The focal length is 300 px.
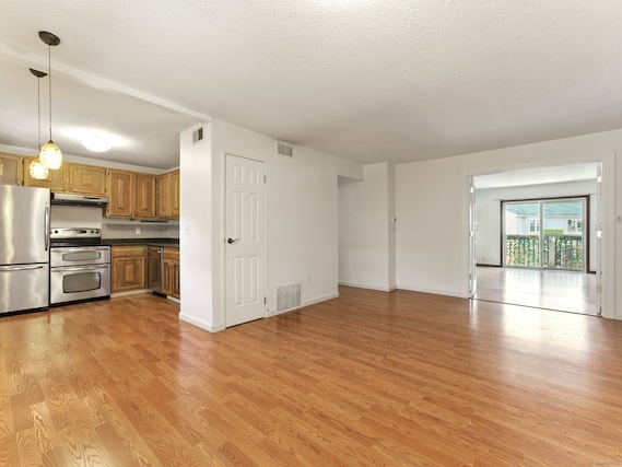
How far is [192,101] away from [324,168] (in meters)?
2.59

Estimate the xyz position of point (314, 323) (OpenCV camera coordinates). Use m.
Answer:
(0.03, 1.16, 3.85)

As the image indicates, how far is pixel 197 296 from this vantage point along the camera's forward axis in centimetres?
365

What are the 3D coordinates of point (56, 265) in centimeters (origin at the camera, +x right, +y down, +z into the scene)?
(-390, 49, 433)

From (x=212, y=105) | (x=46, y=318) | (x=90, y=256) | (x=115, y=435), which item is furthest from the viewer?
(x=90, y=256)

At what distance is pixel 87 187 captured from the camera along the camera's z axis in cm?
487

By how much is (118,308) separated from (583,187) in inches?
451

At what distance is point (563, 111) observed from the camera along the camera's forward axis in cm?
347

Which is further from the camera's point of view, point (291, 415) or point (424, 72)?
point (424, 72)

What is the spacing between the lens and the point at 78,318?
382 centimetres

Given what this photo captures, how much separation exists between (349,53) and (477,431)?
264 centimetres

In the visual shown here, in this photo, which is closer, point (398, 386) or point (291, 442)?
point (291, 442)

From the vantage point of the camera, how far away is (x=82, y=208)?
5121 mm

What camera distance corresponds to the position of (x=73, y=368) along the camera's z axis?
8.00 feet

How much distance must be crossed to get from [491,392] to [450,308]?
8.20 feet

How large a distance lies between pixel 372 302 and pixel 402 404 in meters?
2.93

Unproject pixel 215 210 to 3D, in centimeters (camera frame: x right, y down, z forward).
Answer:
(-115, -27, 350)

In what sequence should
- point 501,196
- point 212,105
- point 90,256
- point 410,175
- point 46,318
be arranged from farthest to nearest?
1. point 501,196
2. point 410,175
3. point 90,256
4. point 46,318
5. point 212,105

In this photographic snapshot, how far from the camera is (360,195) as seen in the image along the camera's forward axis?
6.23m

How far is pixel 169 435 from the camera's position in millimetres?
1667

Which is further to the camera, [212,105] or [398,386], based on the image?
[212,105]

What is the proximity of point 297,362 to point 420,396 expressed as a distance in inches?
40.7

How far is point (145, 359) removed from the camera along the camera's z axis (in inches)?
104
